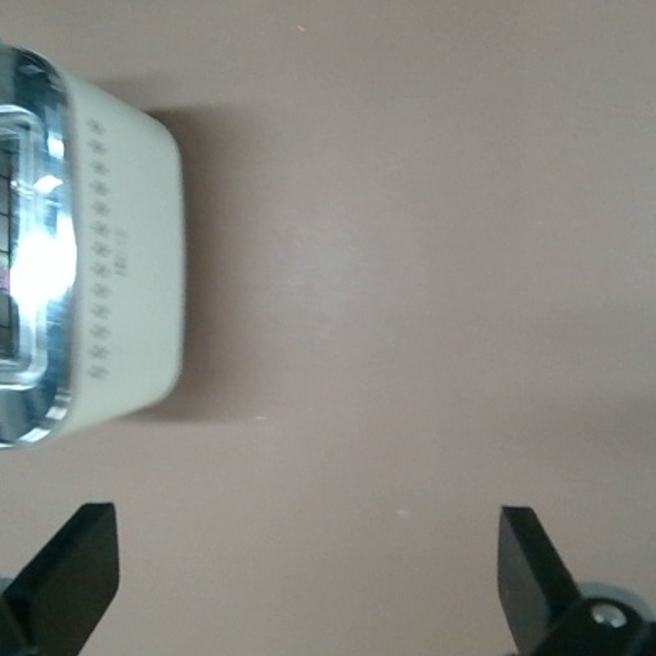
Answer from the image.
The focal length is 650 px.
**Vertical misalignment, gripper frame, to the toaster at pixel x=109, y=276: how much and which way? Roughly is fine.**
Up by 54mm.

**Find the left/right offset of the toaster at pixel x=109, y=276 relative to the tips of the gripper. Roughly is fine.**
Left by 147mm.

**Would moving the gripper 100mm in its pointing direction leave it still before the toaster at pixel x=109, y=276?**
Yes.

